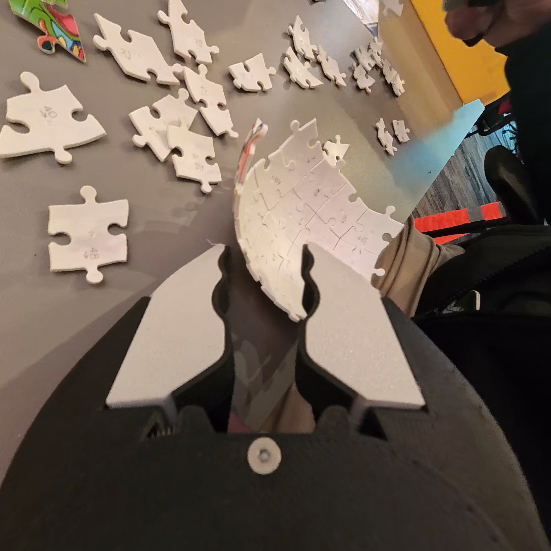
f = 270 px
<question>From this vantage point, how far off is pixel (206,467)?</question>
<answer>about 4.8 centimetres</answer>
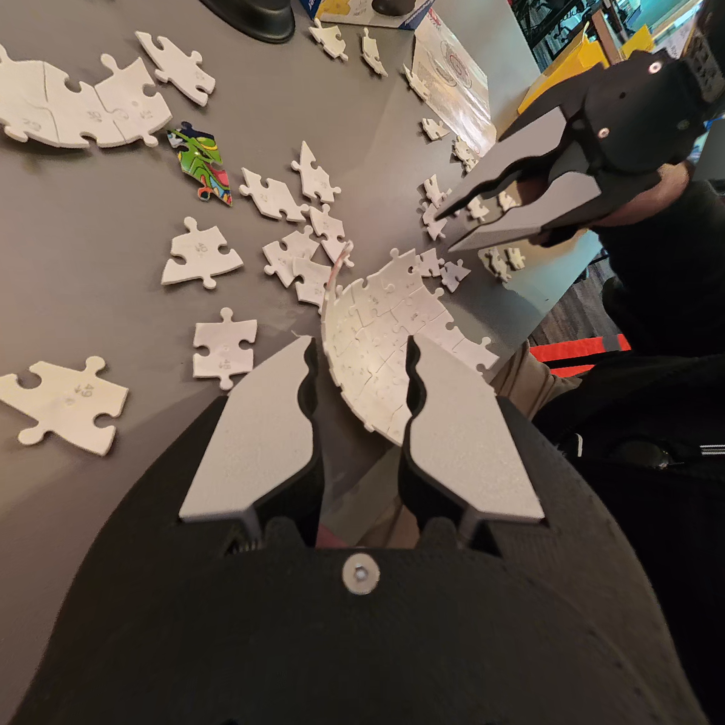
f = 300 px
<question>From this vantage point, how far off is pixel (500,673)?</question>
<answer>about 3.9 centimetres</answer>
